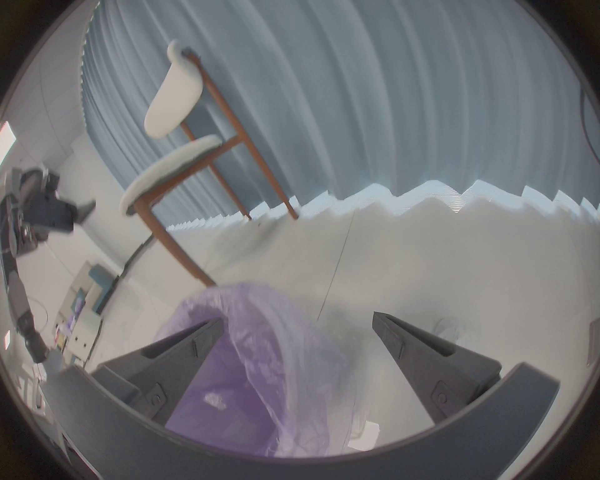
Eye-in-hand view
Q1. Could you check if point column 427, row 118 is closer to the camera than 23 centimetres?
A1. no

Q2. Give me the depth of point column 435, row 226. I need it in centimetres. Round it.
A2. ~37 centimetres

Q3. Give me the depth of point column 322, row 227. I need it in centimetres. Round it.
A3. ~59 centimetres

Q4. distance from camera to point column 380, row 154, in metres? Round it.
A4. ~0.44 metres

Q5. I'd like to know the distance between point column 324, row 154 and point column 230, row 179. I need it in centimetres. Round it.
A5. ~52 centimetres

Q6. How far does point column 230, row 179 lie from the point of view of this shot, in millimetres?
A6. ~770 millimetres

